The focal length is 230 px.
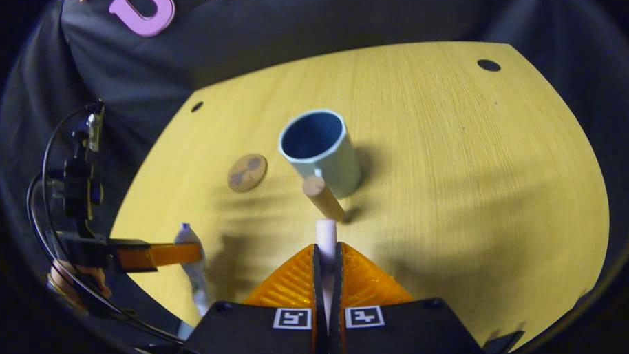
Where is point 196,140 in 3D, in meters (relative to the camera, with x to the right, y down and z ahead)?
(-0.313, -0.102, 0.517)

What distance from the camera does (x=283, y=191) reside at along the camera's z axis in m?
0.322

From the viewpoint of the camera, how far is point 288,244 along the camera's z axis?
10.66 inches

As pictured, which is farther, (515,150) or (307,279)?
(515,150)

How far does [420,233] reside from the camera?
0.214m

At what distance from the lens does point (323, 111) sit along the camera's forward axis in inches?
9.36

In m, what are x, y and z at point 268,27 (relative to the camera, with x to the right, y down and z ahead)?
(-0.135, -0.461, 0.467)

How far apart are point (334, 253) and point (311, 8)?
1.960ft

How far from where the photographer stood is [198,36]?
0.491 metres

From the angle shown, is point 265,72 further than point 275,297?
Yes

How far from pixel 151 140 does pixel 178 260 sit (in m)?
1.038

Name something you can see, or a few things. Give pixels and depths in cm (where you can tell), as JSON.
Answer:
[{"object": "white toothbrush", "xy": [325, 235], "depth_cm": 14.0}, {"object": "pale blue cup", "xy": [319, 151]}, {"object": "tube", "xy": [193, 270], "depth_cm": 22.5}]

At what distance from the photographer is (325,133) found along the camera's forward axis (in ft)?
0.879

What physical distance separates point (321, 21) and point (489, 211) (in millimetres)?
592

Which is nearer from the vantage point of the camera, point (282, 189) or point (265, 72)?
point (282, 189)

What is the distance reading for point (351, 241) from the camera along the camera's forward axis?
242 mm

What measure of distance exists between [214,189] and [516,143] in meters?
0.504

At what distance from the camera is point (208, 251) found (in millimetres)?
309
